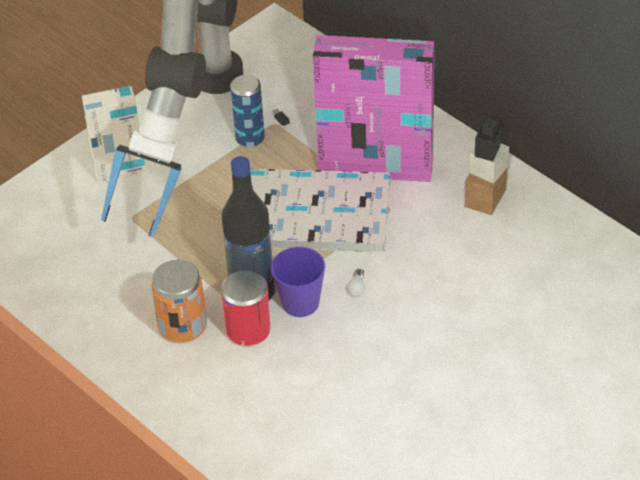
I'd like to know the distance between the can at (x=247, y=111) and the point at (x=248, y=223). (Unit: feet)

Roughly 1.3 feet.

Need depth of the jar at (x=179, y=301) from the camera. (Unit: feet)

10.1 feet or so.

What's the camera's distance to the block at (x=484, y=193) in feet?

Its depth is about 10.8 feet.

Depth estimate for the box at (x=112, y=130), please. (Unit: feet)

10.9 feet, roughly.

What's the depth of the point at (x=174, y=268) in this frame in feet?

The depth is 10.2 feet.

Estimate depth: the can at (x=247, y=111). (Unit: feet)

About 11.1 feet from the camera.

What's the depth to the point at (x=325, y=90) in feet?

10.7 feet.

